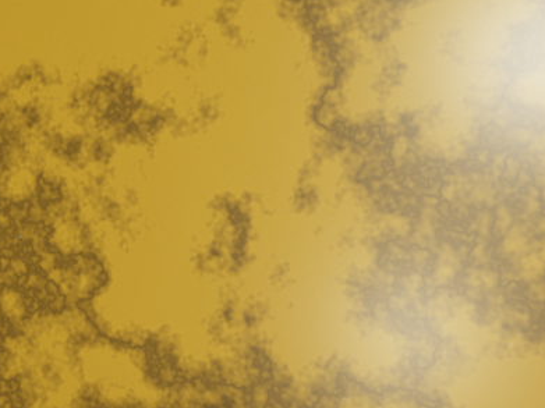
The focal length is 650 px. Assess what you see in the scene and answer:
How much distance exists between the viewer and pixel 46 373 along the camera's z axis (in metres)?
0.243

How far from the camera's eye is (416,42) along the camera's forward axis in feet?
0.732

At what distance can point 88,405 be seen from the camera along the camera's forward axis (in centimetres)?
24.0

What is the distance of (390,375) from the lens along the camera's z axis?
0.729 feet

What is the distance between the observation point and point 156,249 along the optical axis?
9.32 inches

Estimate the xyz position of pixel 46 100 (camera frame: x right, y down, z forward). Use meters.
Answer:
(-0.087, -0.040, 0.245)

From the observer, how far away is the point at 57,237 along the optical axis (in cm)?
24.4

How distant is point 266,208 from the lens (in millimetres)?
230

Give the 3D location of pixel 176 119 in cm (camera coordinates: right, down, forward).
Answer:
(-3.6, -3.1, 23.7)

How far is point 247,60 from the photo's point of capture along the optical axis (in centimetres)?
23.3

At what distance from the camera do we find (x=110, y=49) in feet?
0.792
